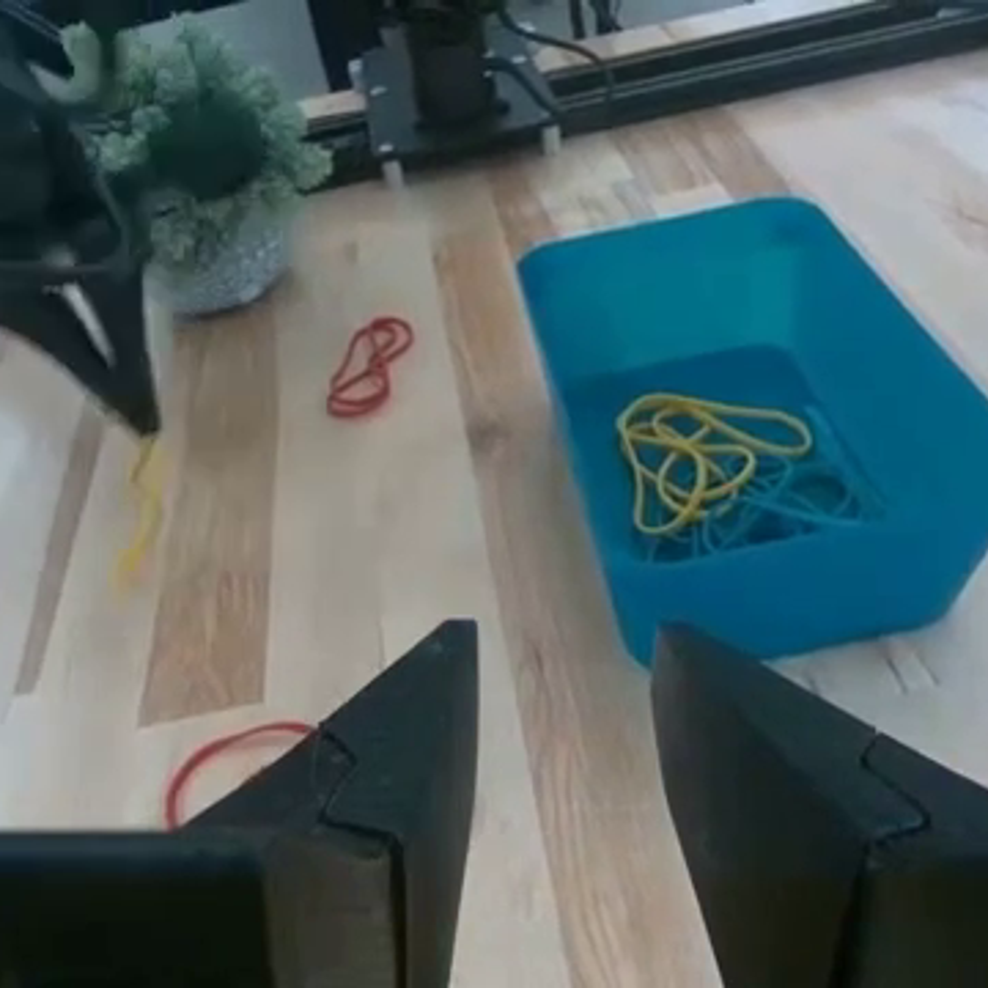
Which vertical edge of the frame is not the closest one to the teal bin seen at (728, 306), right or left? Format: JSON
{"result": "left"}
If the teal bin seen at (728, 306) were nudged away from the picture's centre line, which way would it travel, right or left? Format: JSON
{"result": "right"}
